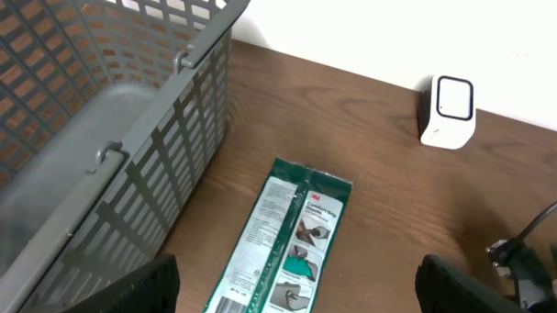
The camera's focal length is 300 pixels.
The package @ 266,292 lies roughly 344 mm from the fingertips.
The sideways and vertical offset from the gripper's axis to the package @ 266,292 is 40 mm left and 263 mm down.
